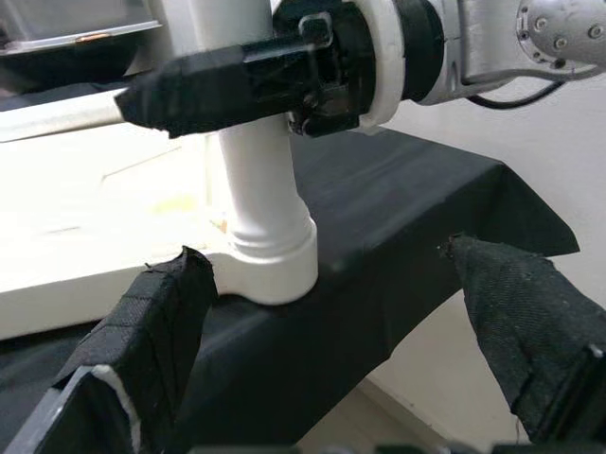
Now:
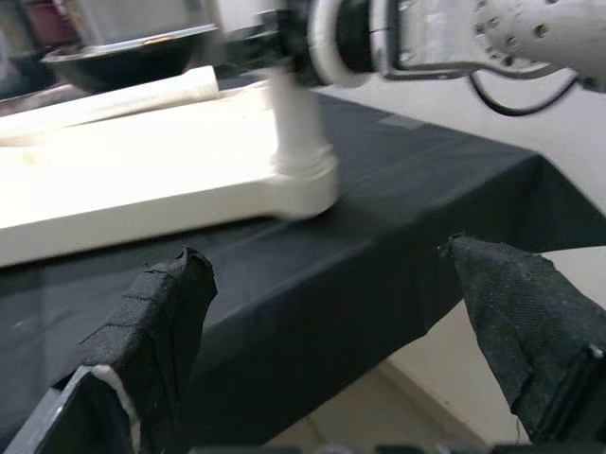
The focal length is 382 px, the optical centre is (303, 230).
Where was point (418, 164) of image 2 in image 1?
[379, 174]
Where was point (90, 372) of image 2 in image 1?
on the gripper
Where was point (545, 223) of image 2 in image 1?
[509, 233]
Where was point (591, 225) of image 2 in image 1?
[554, 234]
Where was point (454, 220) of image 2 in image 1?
[421, 237]
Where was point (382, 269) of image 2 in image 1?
[347, 296]
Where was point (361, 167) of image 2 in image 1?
[319, 179]
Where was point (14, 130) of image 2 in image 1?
out of view
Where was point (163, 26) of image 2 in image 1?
[100, 22]
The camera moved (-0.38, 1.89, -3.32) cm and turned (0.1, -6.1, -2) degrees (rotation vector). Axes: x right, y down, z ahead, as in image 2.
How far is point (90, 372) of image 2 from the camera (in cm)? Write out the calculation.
Same point in image 1: it moves with the camera, so can't triangulate
Estimated depth ≈ 6.0 cm
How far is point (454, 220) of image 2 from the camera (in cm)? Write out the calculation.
Same point in image 1: (421, 237)
Lens distortion: small
Without the rotation = (421, 237) rotated by (-0.1, 6.1, 2) degrees = (467, 243)
Disparity in y = 243 − 220 = 23 px
Pixels from centre = 243 − 230 = 13 px
Depth = (focal length × move down − pixels from centre × move ahead) ÷ disparity = (382 × 1.89 − 13 × (-3.32)) ÷ 23 = (721.98 − (-43.16)) ÷ 23 = 765.14 ÷ 23 = 33.3 cm
